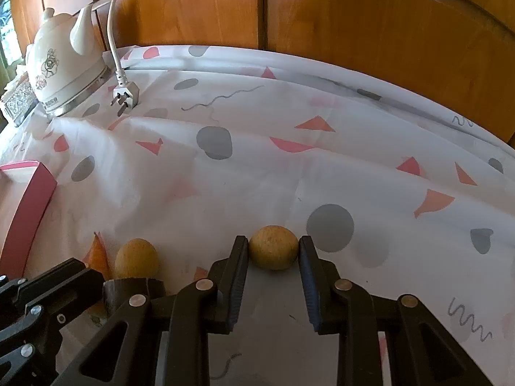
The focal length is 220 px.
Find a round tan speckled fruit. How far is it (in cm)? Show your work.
Position in the image: (272, 247)
Opposite edges: (273, 225), (273, 269)
Size in the image = 269 - 225 = 44 px
True size ≈ 2.3 cm
Depth = focal length · true size / size in the image = 220 · 2.3 / 44 = 11.5 cm
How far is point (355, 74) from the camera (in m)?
0.219
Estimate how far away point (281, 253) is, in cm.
10.6
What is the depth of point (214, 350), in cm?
9.0
